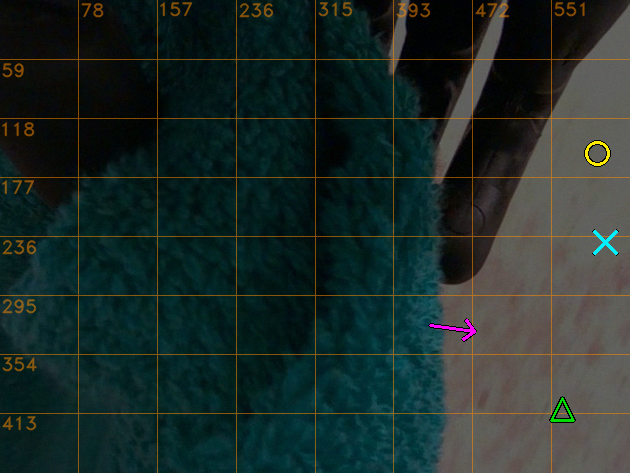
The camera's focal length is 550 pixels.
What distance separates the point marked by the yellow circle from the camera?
Around 52.3 cm
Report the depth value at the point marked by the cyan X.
Around 51.1 cm
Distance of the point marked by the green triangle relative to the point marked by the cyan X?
Around 15.6 cm
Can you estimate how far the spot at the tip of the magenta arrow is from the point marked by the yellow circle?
Around 20.7 cm
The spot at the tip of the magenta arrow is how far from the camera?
Around 47.1 cm
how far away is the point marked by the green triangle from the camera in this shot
Around 47.8 cm
